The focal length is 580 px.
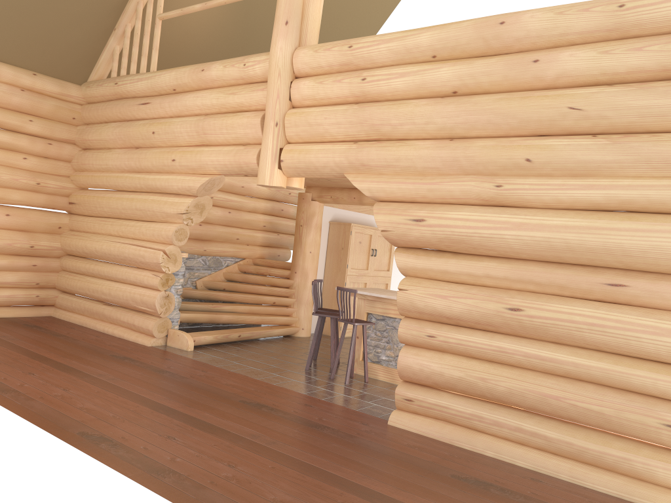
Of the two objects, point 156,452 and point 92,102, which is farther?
point 92,102

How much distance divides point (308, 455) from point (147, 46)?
7.94 meters

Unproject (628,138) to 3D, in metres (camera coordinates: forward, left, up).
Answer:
(5.23, -2.63, 1.02)

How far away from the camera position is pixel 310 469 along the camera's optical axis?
15.9ft

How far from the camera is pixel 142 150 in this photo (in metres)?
9.71

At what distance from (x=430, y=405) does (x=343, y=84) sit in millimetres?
3982

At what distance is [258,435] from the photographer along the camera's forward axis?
218 inches

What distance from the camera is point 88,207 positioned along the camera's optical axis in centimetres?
1065

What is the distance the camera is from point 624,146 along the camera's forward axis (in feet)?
17.0

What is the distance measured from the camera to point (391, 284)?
14.7 m

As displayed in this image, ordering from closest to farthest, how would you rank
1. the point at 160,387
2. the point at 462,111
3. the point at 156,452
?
the point at 156,452
the point at 462,111
the point at 160,387

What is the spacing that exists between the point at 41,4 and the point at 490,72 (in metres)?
7.68

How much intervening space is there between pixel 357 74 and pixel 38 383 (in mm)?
5147

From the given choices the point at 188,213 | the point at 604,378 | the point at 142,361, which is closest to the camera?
the point at 604,378

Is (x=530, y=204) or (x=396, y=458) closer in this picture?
(x=396, y=458)

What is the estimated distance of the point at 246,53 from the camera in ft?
41.4

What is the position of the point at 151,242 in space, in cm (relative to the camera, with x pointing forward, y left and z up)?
(960, 305, 16)

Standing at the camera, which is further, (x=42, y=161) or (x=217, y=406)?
(x=42, y=161)

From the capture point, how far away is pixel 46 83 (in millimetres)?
10419

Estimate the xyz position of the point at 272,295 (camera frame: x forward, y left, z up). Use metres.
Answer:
(11.86, 1.29, -0.90)

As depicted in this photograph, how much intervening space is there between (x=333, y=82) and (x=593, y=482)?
5245 mm

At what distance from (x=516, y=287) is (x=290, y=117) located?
369 cm

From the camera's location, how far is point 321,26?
13.2 m
